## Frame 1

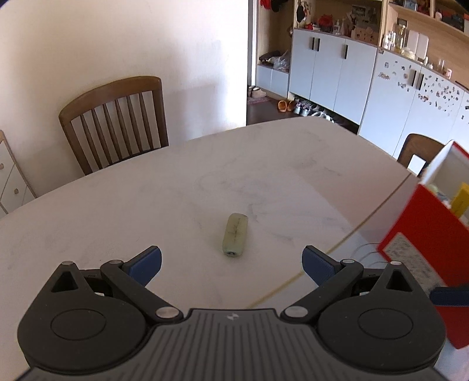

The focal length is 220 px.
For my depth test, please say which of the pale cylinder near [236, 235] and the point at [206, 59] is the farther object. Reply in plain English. The point at [206, 59] lies farther out.
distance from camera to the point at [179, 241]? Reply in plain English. The depth is 242 mm.
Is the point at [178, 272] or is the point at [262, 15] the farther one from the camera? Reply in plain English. It's the point at [262, 15].
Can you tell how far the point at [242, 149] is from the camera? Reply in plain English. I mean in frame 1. 373 mm from the camera.
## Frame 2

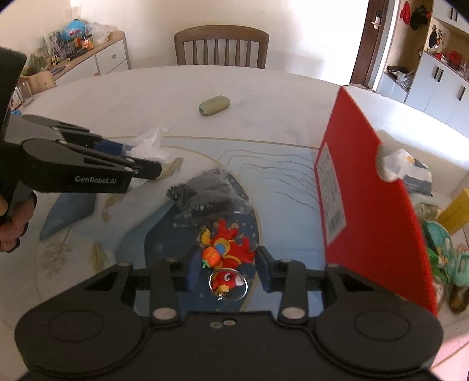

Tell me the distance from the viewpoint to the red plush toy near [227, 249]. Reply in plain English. The red plush toy near [227, 249] sits about 147 mm away.
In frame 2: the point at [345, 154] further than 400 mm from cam no
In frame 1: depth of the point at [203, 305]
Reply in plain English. Maybe 189 mm.
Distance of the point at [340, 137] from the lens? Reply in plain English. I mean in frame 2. 170 mm or so.
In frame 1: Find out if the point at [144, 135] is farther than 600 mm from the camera yes
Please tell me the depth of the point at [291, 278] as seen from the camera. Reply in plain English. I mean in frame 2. 81 mm.
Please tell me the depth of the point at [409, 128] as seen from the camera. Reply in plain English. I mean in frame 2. 177 mm from the camera.
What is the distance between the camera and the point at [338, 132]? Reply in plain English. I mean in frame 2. Close to 176 mm.
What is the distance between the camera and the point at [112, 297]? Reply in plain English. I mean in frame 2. The camera is 60 mm from the point at [112, 297].
